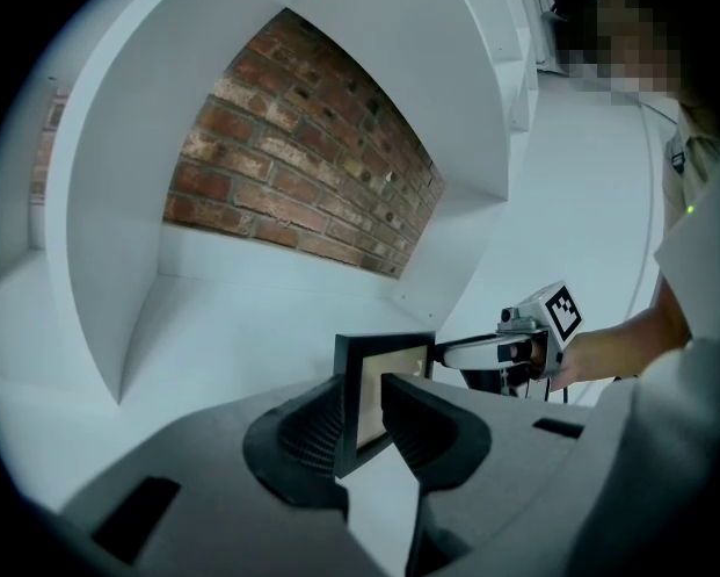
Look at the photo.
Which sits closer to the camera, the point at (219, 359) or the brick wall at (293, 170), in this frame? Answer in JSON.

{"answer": "point at (219, 359)"}

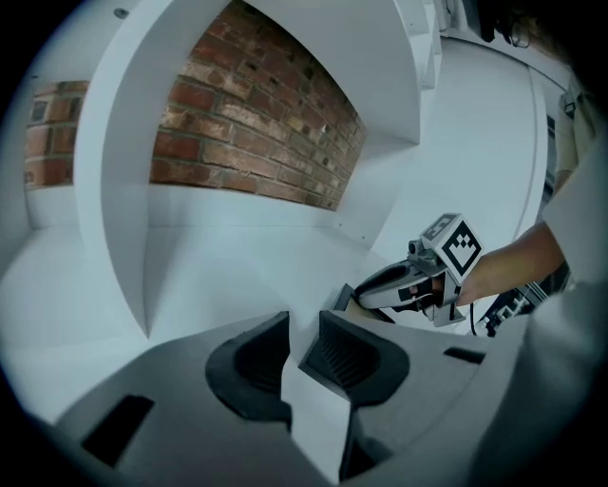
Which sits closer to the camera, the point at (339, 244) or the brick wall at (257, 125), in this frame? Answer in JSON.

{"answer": "brick wall at (257, 125)"}

